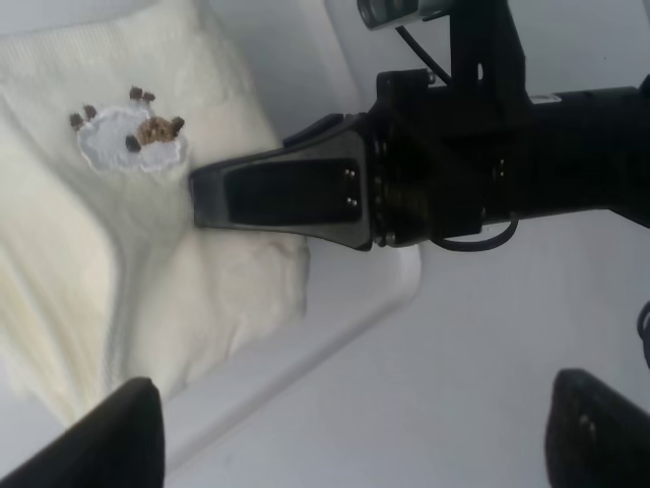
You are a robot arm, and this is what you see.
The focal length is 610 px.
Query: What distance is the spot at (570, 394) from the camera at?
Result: I'd say 111 millimeters.
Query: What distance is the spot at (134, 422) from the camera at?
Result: I'd say 106 millimeters.
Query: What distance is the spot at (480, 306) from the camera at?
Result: I'd say 432 millimeters.
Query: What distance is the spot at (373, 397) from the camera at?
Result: I'd say 370 millimeters.
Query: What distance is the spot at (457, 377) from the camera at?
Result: I'd say 414 millimeters.
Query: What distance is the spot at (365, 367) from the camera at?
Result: I'd say 369 millimeters.
